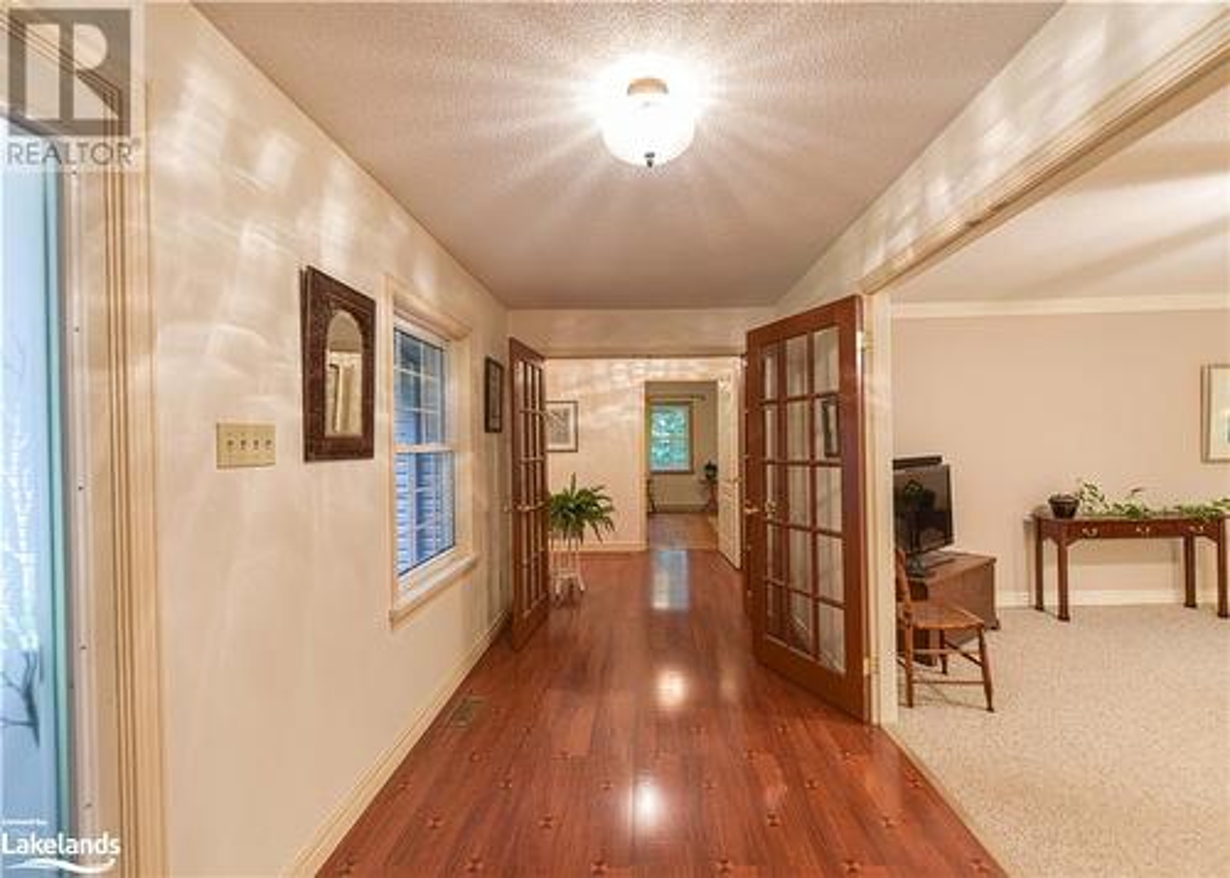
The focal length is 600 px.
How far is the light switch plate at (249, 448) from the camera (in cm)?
161.7
